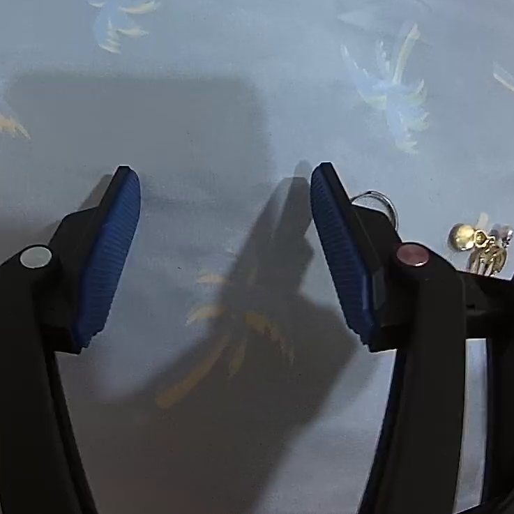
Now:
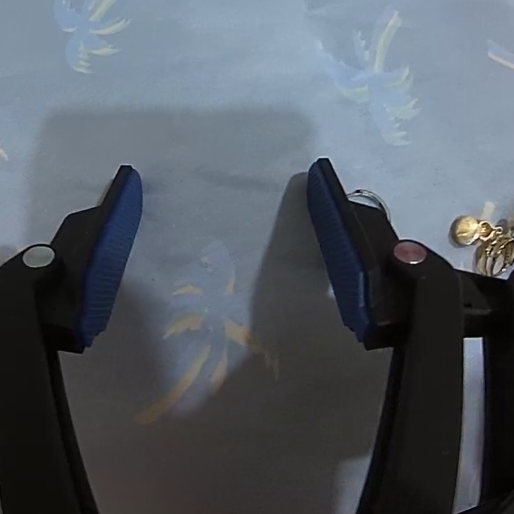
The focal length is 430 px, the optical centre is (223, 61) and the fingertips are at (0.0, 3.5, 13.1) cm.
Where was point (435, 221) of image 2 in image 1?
[433, 228]
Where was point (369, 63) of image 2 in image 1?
[389, 73]
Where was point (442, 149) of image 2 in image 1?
[446, 161]
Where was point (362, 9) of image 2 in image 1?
[385, 19]
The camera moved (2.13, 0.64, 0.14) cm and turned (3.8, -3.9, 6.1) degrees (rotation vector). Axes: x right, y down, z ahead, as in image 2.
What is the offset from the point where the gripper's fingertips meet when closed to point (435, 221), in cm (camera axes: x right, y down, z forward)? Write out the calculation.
Match in image 1: (433, 228)
Lens distortion: too large to triangulate
Depth by eye ~ 11.6 cm
Right of the camera ~ 6.6 cm
Down from the camera ~ 5.0 cm
From the fingertips = (right, down, depth) - fingertips = (6.6, 5.0, 11.6) - (0.0, 3.5, 13.1) = (6.6, 1.5, -1.5) cm
Is that point where the fingertips would close? no
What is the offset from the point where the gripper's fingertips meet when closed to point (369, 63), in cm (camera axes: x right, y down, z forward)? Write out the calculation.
Match in image 1: (389, 73)
Lens distortion: small
With the camera's turn undone = (389, 73) rotated by (-3.8, 3.9, -6.1) degrees = (426, 82)
Shift in x = 426 - 369 = 57 px
Pixels from centre = 426 - 223 = 203 px
Depth = (focal length * move right - pixels from centre * move ahead) / shift = (430 * 2.13 - 203 * 0.14) / 57 = (915.9 - 28.42) / 57 = 887.48 / 57 = 15.6 cm
Right of the camera ~ 5.5 cm
Down from the camera ~ 0.0 cm
From the fingertips = (right, down, depth) - fingertips = (5.5, 0.0, 15.6) - (0.0, 3.5, 13.1) = (5.5, -3.5, 2.5) cm
Is that point where the fingertips would close? no
